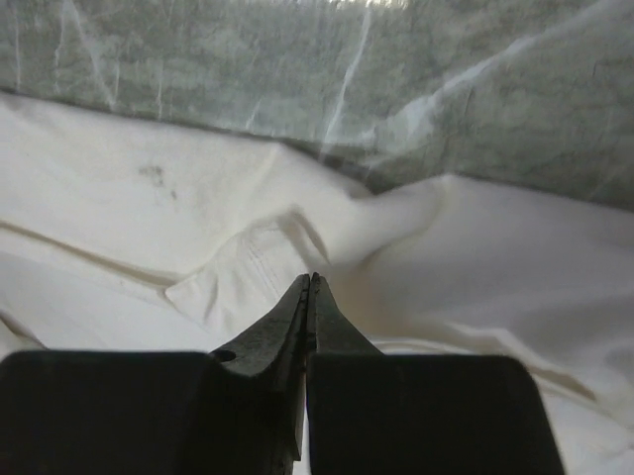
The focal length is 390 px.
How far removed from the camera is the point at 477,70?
4.64 inches

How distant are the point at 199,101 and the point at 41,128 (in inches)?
4.24

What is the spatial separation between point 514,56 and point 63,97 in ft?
0.658

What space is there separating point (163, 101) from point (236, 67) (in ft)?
0.137

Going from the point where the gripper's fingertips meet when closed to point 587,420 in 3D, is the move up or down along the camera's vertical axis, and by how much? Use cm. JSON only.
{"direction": "down", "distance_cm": 5.4}

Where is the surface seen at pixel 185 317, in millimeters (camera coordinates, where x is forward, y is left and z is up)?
(230, 83, -49)

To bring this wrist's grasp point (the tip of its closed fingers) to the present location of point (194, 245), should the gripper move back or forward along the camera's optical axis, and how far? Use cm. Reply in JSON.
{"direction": "forward", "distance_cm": 5.2}

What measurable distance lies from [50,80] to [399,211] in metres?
0.181

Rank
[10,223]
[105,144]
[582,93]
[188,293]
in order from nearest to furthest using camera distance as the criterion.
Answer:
1. [582,93]
2. [105,144]
3. [188,293]
4. [10,223]

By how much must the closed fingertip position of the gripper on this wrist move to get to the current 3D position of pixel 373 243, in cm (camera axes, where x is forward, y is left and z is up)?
(0.2, -2.4, 1.5)

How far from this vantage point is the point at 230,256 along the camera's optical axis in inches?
7.47

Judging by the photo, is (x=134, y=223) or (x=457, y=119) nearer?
(x=457, y=119)

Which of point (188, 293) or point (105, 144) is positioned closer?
point (105, 144)

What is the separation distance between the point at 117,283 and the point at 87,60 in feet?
0.429

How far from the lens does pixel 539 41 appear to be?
109mm

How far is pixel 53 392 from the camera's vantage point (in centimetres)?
3.2

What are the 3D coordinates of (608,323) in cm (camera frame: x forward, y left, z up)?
(13.2, -9.8, -3.0)

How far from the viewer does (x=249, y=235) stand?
0.583 ft

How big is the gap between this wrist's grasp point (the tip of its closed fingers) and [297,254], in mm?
21

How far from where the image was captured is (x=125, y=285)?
9.39 inches

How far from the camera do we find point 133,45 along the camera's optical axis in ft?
0.527

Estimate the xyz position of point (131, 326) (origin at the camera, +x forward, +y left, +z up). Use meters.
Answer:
(0.264, 0.132, -0.062)

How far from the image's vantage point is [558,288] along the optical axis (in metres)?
0.135

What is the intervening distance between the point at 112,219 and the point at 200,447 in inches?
8.50

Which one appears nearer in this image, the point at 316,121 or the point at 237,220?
the point at 316,121

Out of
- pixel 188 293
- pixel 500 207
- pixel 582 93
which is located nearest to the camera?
pixel 582 93

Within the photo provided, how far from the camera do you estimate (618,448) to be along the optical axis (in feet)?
0.500
